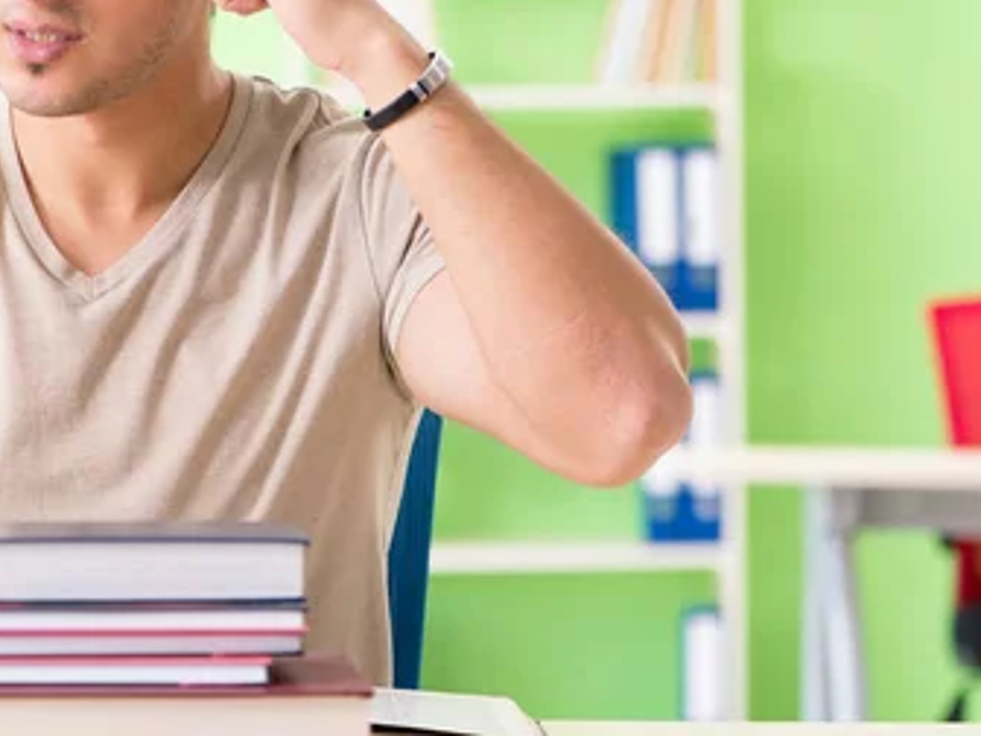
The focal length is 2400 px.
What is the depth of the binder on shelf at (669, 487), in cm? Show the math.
Edges: (692, 372), (691, 542)
Physical size ≈ 32.4 cm
Size in pixels = √((692 − 691)² + (542 − 372)²) = 170 px
Distance = focal length × physical size ÷ size in pixels = 2400 × 32.4 ÷ 170 = 457.4 cm
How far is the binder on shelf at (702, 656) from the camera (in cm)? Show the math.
Edges: (702, 605), (702, 721)
Physical size ≈ 22.0 cm
Size in pixels = 721 − 605 = 116 px
Distance = focal length × physical size ÷ size in pixels = 2400 × 22.0 ÷ 116 = 455.2 cm
